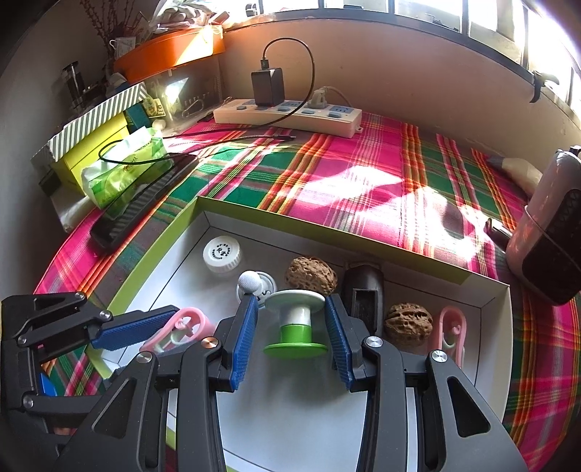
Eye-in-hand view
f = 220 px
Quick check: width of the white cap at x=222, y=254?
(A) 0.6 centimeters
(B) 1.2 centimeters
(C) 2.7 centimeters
C
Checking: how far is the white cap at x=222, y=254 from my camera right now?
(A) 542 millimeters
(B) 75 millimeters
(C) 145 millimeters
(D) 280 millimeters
C
